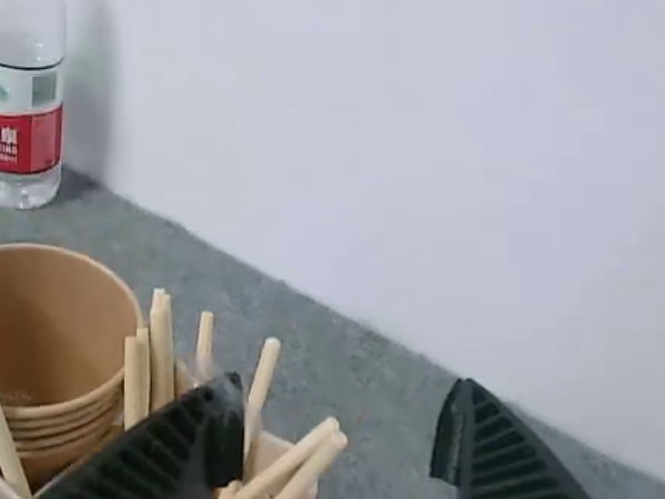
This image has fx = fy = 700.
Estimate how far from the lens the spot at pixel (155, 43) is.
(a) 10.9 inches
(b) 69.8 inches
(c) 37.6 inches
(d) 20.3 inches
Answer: d
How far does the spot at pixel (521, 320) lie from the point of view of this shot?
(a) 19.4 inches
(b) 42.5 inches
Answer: a
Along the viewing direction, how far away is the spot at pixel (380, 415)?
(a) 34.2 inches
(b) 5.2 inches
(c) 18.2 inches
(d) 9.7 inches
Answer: c
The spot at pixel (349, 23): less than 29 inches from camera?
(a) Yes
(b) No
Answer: a
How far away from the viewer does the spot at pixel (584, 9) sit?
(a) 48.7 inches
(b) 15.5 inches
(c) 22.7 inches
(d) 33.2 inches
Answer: b
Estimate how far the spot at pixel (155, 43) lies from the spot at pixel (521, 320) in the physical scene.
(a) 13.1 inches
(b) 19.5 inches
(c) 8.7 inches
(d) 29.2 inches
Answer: a
